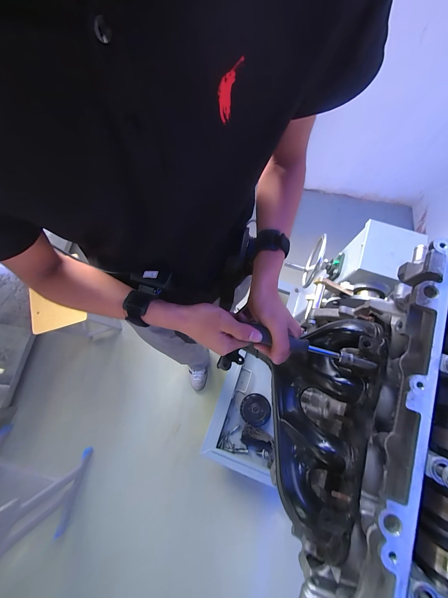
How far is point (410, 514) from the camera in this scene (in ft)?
0.589

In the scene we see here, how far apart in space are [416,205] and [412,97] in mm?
599

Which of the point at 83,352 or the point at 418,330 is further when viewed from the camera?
the point at 83,352

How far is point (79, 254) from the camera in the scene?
1.451 ft

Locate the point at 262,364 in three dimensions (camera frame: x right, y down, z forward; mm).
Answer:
(194, 327, 1170)

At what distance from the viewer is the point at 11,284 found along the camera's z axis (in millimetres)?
1372

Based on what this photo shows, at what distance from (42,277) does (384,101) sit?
175.0 centimetres

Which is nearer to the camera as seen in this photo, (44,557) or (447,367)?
(447,367)

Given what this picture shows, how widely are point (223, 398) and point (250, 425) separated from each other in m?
0.176

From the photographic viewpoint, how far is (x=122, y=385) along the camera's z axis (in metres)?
1.368

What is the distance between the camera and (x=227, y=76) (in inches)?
6.89

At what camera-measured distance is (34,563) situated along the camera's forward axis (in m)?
0.985

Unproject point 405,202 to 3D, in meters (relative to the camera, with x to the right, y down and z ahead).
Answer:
(1.189, -0.633, 1.525)

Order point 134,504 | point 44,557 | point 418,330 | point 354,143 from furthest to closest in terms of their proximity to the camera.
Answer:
point 354,143 > point 134,504 > point 44,557 > point 418,330

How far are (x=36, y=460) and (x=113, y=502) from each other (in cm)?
44.7

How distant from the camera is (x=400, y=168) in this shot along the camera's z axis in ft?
4.677

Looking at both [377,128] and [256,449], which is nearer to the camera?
[256,449]

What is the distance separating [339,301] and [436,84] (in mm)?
1269

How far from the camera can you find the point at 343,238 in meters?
1.476

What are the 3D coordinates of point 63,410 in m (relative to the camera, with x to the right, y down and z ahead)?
(-0.823, 0.575, 1.197)

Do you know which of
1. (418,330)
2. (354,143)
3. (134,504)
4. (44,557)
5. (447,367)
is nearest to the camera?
(447,367)

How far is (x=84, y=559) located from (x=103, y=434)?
52.4 cm

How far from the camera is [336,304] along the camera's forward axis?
0.646 metres
